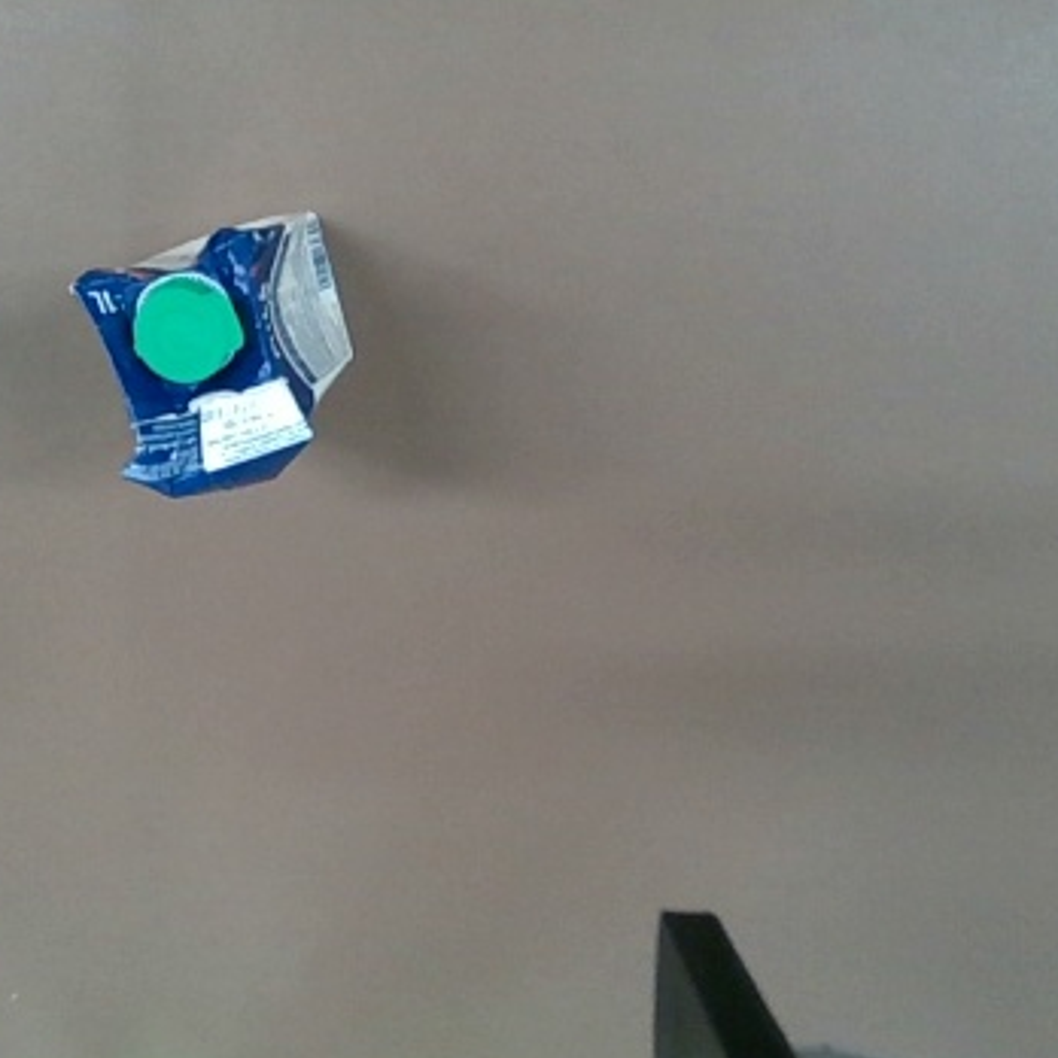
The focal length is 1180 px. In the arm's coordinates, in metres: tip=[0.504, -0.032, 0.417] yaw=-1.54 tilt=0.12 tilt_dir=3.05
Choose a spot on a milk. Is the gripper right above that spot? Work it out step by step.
Milk: pixel (202, 354)
Spot straight below the gripper: (381, 430)
Gap right in the picture ~ -0.051 m
Gap up in the picture ~ 0.059 m
Picture right, in the arm's axes = (cos(yaw), sin(yaw)) = (cos(-1.54), sin(-1.54)) = (0.031, -1.000)
Picture up, in the arm's axes = (-sin(yaw), cos(yaw)) = (1.000, 0.031)
Move = gap right * picture right + gap up * picture up = -0.051 * (0.031, -1.000) + 0.059 * (1.000, 0.031) = (0.057, 0.053) m
Target = tip + move = (0.504, -0.032) + (0.057, 0.053) = (0.561, 0.021) m
Length of the move = sqrt(0.057**2 + 0.053**2) = 0.078 m
Lined up (within 0.02 m)? 0.078 >= 0.02, so no
